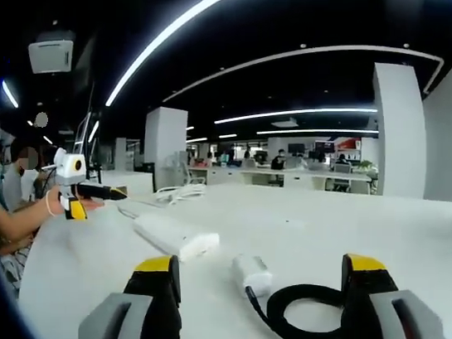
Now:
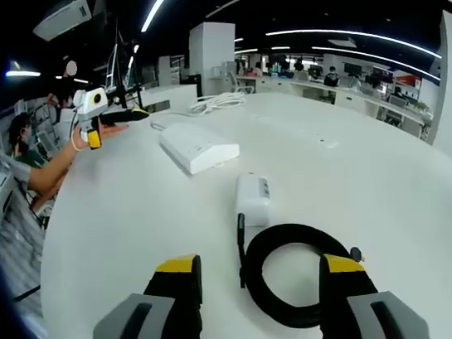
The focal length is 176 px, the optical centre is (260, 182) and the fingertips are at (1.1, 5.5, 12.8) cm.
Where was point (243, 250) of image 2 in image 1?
[263, 314]
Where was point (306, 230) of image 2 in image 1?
[310, 287]
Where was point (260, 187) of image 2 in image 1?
[257, 263]
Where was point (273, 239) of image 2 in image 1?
[285, 297]
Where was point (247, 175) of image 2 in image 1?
[240, 256]
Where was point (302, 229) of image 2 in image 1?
[306, 287]
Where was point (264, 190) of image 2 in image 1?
[261, 264]
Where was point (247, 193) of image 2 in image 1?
[248, 270]
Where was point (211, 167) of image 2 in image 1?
[198, 255]
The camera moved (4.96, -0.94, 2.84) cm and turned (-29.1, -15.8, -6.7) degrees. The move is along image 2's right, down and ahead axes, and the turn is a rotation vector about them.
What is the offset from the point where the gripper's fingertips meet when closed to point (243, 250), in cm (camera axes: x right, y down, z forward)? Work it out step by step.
Match in image 1: (263, 314)
Lens distortion: significant, but it mostly cancels in the depth
With the camera's turn undone = (263, 314) rotated by (29.1, 15.8, 6.7) degrees = (300, 210)
Parallax in x = 300 - 243 = 57 px
Pixels from centre = 300 - 260 = 40 px
Depth = (focal length * move right - pixels from centre * move ahead) / parallax = (176 * 4.96 - 40 * 2.84) / 57 = (872.96 - 113.6) / 57 = 759.36 / 57 = 13.3 cm
Right of the camera ≈ -1.4 cm
Down from the camera ≈ 5.5 cm
Offset = (right, down, depth) - fingertips = (-1.4, 5.5, 13.3) - (1.1, 5.5, 12.8) = (-2.5, 0.0, 0.5) cm
Between the fingers? maybe
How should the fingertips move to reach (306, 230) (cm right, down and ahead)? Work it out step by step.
Match in image 1: (310, 287)
Lens distortion: significant, but it mostly cancels in the depth
With the camera's turn undone = (310, 287) rotated by (29.1, 15.8, 6.7) degrees = (348, 199)
Parallax in x = 348 - 306 = 42 px
Pixels from centre = 348 - 260 = 88 px
Depth = (focal length * move right - pixels from centre * move ahead) / parallax = (176 * 4.96 - 88 * 2.84) / 42 = (872.96 - 249.92) / 42 = 623.04 / 42 = 14.8 cm
Right of the camera ≈ 4.1 cm
Down from the camera ≈ 4.3 cm
Offset = (right, down, depth) - fingertips = (4.1, 4.3, 14.8) - (1.1, 5.5, 12.8) = (3.0, -1.2, 2.0) cm
Between the fingers? no
